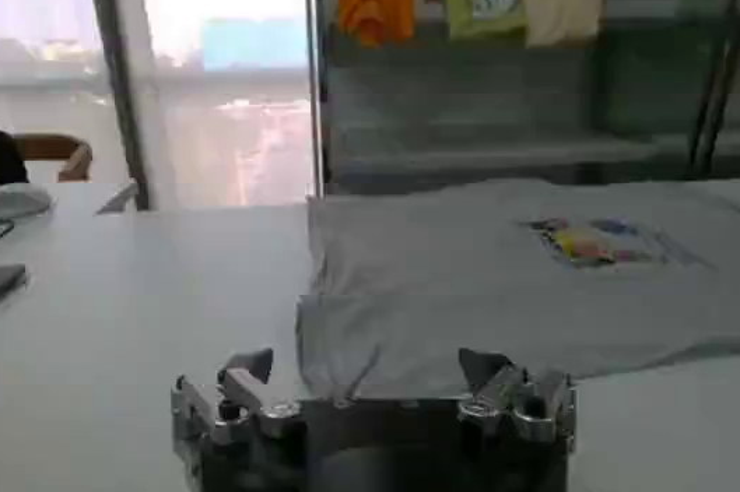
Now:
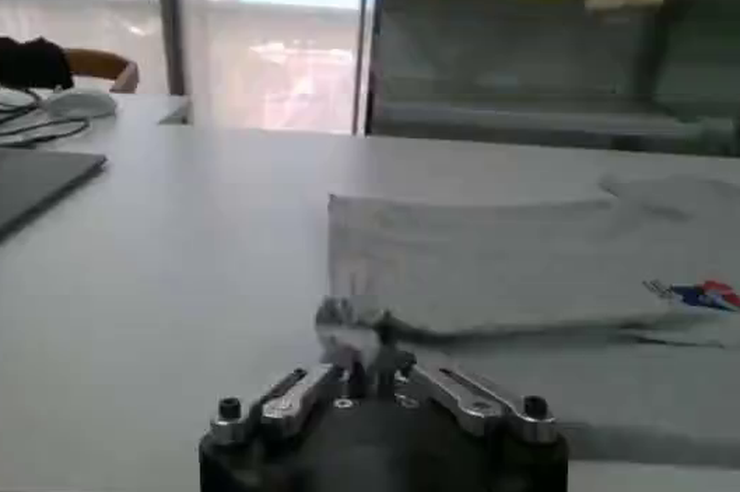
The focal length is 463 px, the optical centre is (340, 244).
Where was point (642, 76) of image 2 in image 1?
[592, 103]
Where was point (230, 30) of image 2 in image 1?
[183, 99]
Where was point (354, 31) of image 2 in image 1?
[308, 88]
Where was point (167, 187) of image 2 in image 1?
[90, 296]
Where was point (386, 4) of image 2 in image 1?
[330, 63]
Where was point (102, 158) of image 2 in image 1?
[21, 269]
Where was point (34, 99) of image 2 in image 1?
out of view
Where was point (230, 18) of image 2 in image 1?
[184, 87]
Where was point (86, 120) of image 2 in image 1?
[11, 222]
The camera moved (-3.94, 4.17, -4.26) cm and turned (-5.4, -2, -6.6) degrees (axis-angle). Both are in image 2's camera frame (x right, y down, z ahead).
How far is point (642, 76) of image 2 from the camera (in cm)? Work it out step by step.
Same point in image 1: (592, 103)
Lens distortion: small
Corrected for the turn = (592, 103) rotated by (5.4, 2, 6.6) degrees = (640, 83)
Shift in y = 83 - 76 = 7 px, too small to triangulate
Estimated depth ≈ 149.8 cm
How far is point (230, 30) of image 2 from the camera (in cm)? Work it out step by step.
Same point in image 1: (183, 99)
Lens distortion: small
Corrected for the turn = (183, 99) rotated by (5.4, 2, 6.6) degrees = (216, 35)
Shift in x = 216 - 230 = -14 px
Pixels from centre = 216 - 340 = -124 px
Depth = (focal length × move right - pixels from centre × move ahead) / shift = (463 × (-3.94) - (-124) × (-4.26)) / (-14) = (-1824.22 - 528.24) / (-14) = -2352.46 / (-14) = 168.0 cm
